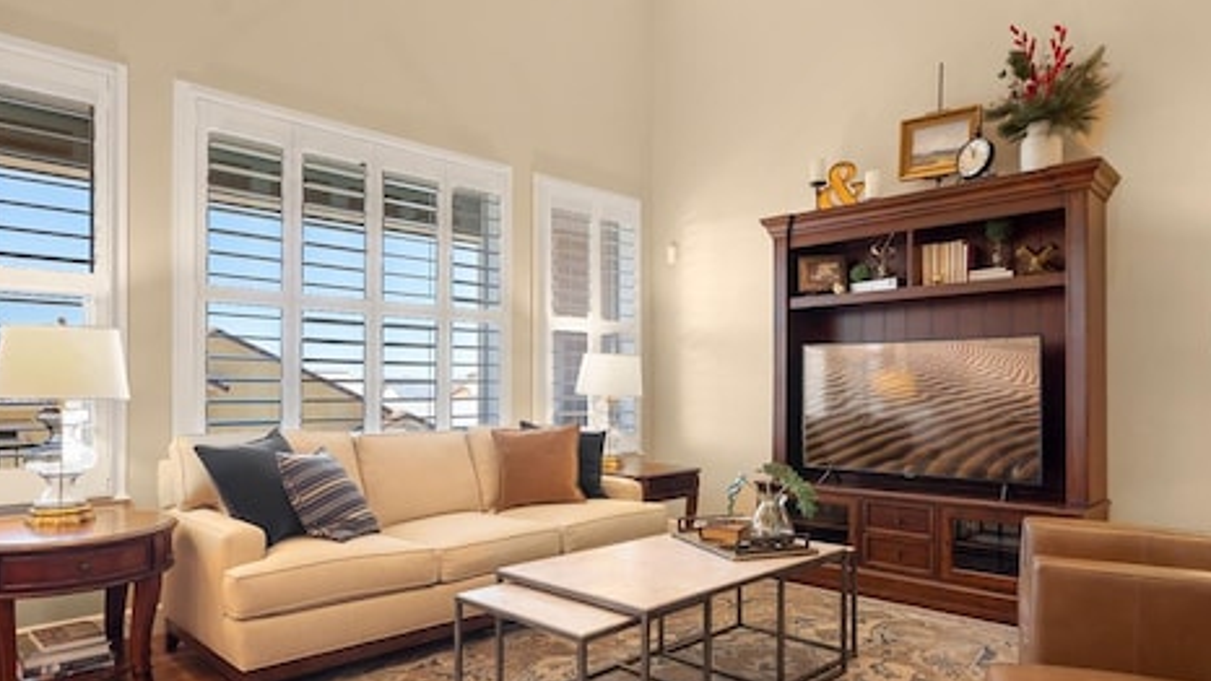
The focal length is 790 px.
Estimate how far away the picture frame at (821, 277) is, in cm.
456.2
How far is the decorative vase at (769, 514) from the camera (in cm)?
293.4
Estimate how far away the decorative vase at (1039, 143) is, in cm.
377.9
